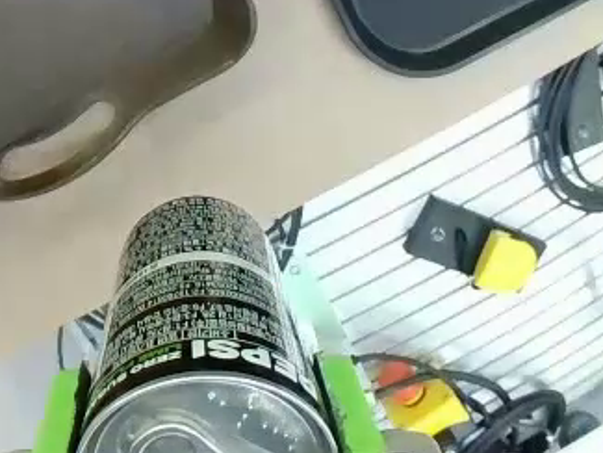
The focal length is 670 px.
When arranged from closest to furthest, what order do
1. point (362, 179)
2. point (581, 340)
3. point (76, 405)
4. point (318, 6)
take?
1. point (76, 405)
2. point (318, 6)
3. point (362, 179)
4. point (581, 340)

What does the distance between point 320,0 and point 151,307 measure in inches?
11.74

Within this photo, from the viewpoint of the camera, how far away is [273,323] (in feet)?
0.442

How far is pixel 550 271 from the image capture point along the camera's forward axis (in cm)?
71.5

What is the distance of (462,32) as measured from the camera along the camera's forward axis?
0.417m

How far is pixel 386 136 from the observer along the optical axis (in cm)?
43.8

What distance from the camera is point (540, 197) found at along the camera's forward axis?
26.29 inches

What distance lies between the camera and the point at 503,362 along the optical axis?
755mm

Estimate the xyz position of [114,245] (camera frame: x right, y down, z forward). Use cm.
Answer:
(-12.3, 1.3, 43.2)

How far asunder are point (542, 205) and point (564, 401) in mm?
283

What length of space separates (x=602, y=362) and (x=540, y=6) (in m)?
0.550

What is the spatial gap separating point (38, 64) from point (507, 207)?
475 mm

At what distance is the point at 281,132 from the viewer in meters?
0.421

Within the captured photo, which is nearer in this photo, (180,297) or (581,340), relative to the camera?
(180,297)

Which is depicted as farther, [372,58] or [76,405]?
[372,58]

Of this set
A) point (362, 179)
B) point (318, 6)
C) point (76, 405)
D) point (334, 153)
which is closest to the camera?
point (76, 405)

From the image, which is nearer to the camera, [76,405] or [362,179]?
[76,405]

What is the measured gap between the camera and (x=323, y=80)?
41.2cm

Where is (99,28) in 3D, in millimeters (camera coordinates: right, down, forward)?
(-115, -115, 366)

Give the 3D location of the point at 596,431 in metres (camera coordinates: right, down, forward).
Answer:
(0.385, 0.261, 0.785)

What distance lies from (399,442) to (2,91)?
1.121 ft

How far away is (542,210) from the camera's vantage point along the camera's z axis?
676 millimetres

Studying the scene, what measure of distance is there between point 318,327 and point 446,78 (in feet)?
0.997
